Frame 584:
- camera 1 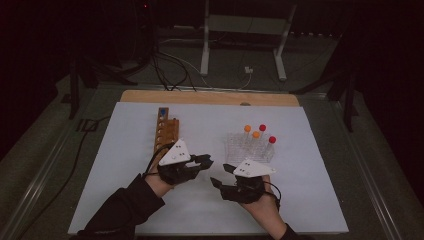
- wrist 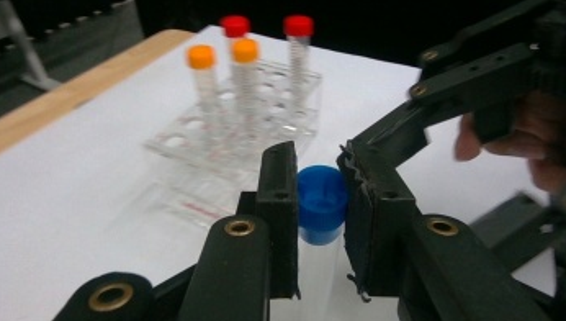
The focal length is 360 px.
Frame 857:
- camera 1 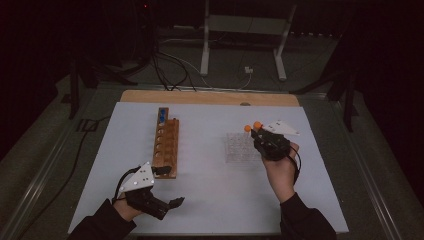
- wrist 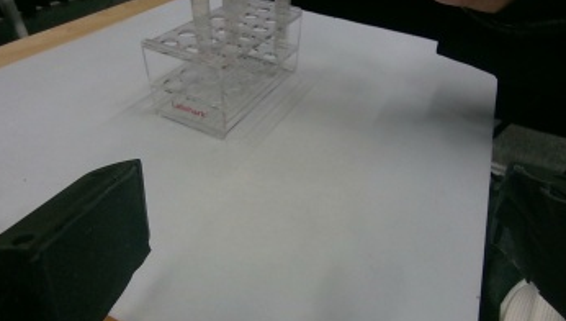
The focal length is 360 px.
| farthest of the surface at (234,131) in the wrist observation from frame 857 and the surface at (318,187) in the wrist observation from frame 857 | the surface at (234,131) in the wrist observation from frame 857 |
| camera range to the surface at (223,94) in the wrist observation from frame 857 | 285 millimetres |
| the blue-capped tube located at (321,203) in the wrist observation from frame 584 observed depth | 90 millimetres |
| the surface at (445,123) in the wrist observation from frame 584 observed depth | 395 millimetres |
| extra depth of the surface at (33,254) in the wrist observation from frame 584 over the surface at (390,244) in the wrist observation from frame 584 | 198 millimetres |
